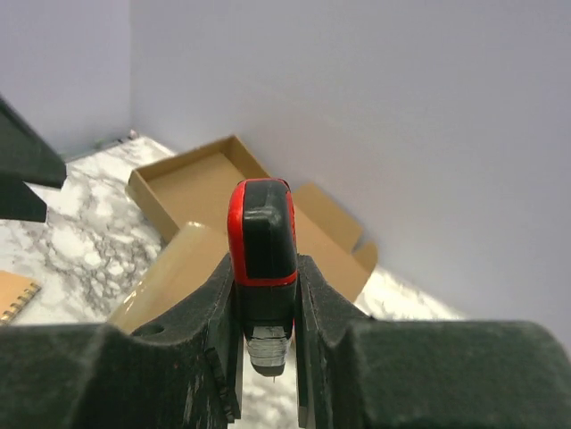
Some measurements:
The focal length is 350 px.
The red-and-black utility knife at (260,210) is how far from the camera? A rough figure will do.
9 centimetres.
